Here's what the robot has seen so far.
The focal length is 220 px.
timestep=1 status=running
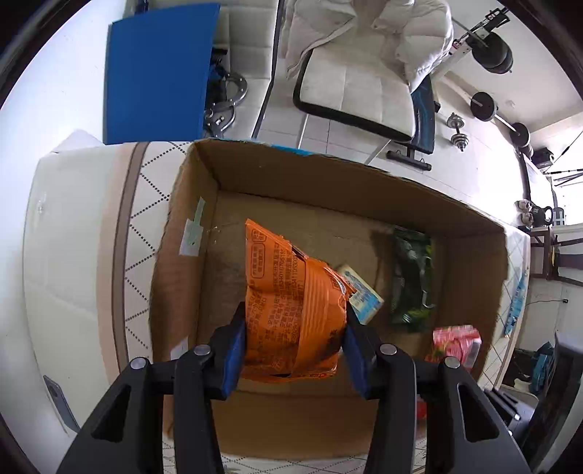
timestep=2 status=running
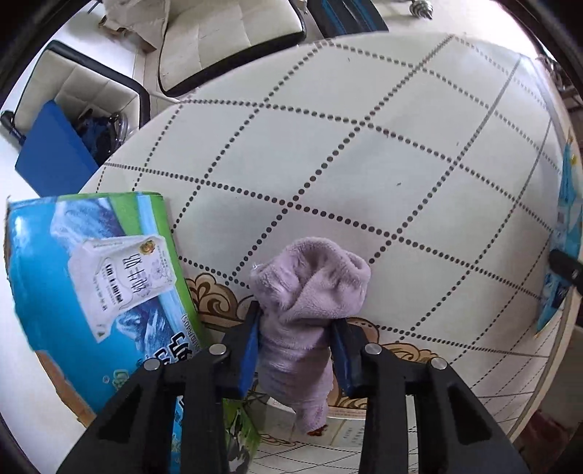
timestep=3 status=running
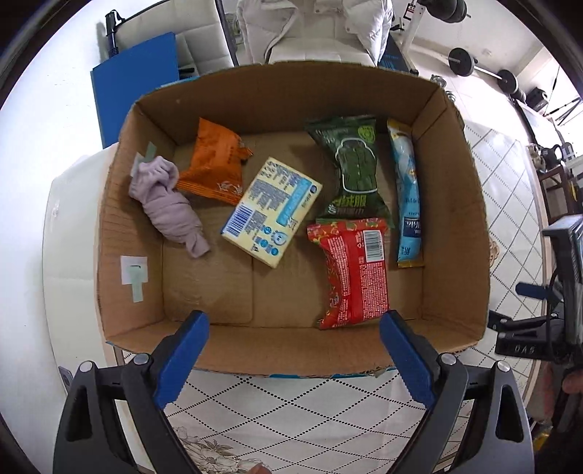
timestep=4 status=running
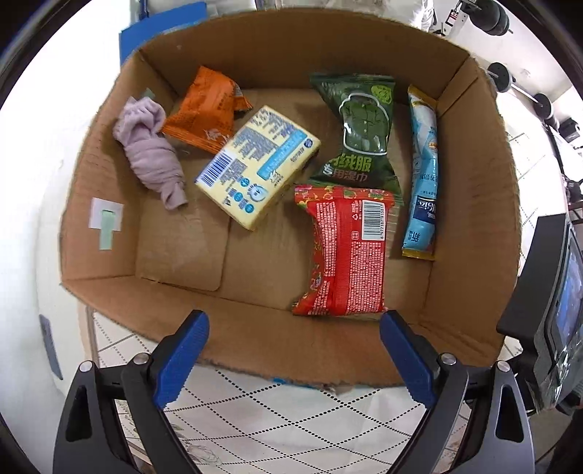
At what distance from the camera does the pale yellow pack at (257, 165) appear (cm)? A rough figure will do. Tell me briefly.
Close to 16 cm.
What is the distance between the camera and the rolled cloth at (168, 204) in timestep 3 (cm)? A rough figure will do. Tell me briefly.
20 cm or so.
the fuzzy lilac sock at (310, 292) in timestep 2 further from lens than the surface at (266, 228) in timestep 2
no
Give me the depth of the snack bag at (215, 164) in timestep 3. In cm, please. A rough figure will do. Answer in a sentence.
That's 20 cm.
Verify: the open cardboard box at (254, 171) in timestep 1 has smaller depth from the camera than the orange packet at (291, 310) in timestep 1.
no
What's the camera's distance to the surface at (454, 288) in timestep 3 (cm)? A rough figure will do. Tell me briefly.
About 18 cm from the camera.
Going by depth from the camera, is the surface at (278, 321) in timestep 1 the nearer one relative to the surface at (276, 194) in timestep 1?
yes
